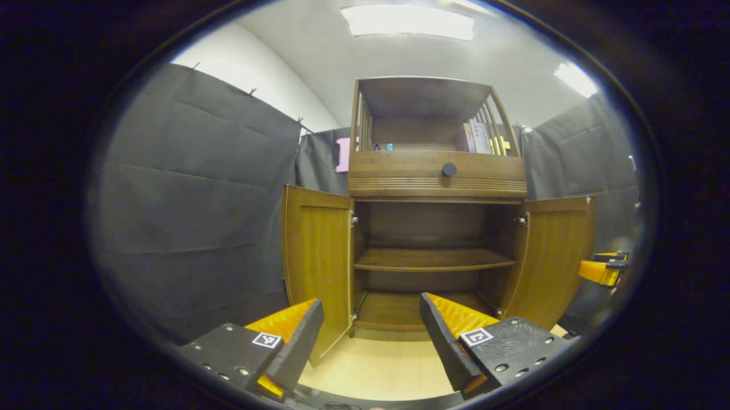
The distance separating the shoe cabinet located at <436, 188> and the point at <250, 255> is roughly 44 inches.
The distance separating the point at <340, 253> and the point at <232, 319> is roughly 38 inches.
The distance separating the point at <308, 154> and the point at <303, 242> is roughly 51 inches.
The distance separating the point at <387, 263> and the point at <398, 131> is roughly 29 inches.
